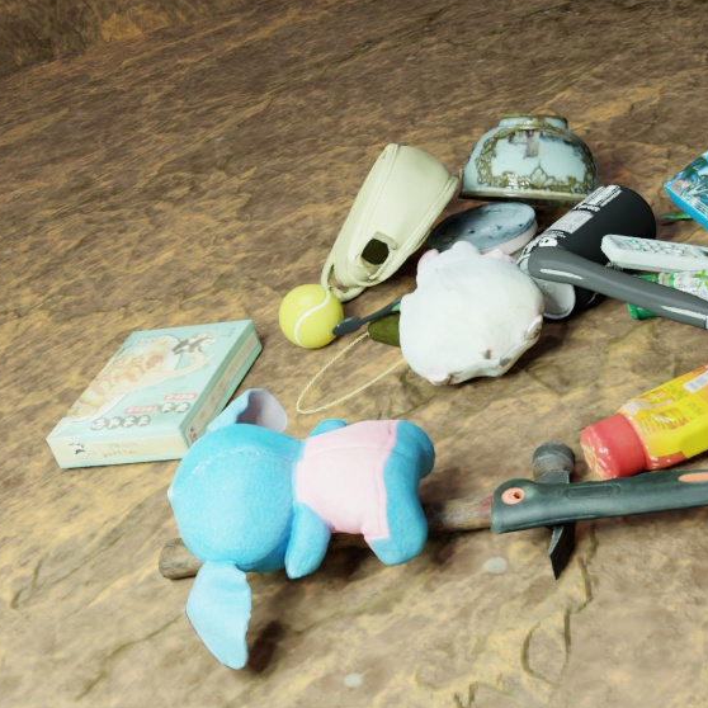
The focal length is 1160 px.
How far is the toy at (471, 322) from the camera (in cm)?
107.4
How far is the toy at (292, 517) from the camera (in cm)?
83.9
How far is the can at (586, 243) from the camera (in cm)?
113.3
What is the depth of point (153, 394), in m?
1.132
